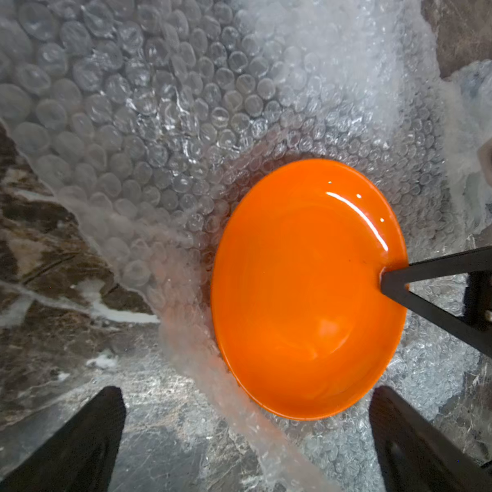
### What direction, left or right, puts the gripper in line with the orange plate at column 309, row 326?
Right, judging by the image.

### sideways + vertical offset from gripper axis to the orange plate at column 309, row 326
You'd move 44 millimeters to the right and 42 millimeters down.

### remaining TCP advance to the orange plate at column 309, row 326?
81 millimeters.

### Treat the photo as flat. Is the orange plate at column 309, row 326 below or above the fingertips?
The orange plate at column 309, row 326 appears above the fingertips in the photo.

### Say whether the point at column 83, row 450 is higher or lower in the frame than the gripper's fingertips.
In the frame, the point at column 83, row 450 appears lower than the gripper's fingertips.

